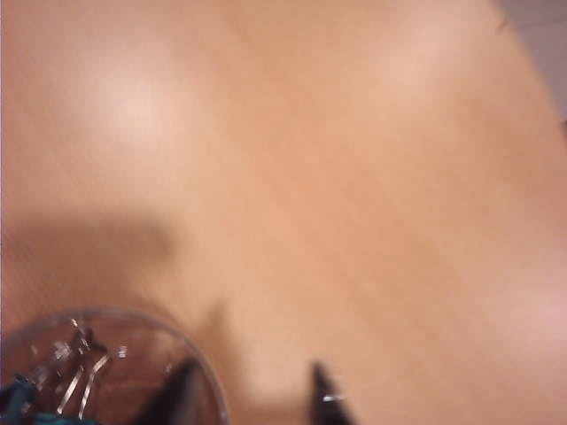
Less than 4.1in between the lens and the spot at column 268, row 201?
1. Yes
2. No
2
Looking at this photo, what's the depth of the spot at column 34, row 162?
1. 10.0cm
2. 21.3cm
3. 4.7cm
2
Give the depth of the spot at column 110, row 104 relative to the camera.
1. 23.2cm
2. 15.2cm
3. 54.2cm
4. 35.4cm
1
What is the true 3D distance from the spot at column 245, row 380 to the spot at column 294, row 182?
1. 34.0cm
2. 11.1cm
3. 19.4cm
2
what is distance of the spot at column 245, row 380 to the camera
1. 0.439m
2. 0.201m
2
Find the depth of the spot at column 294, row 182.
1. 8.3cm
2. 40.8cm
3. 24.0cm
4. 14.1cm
3
